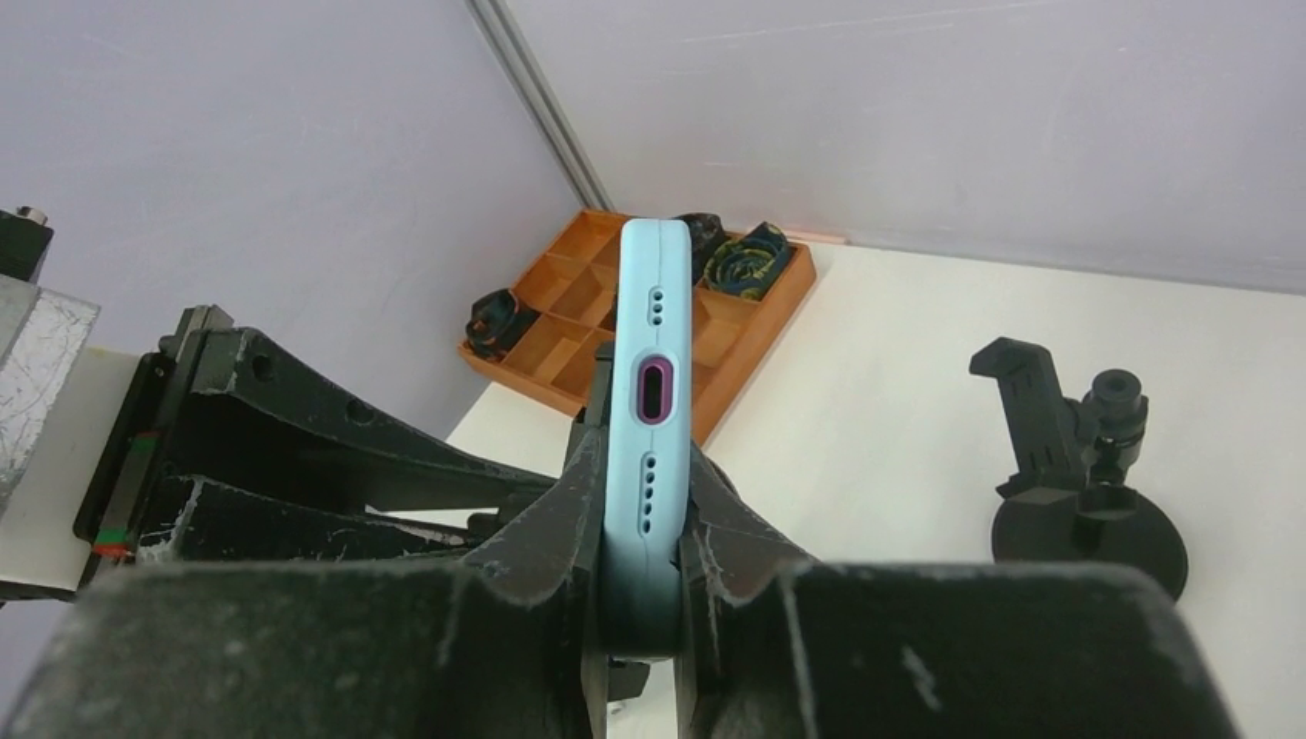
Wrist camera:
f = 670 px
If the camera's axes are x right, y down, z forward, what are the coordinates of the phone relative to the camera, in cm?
[-0.1, 1.9, 9.8]
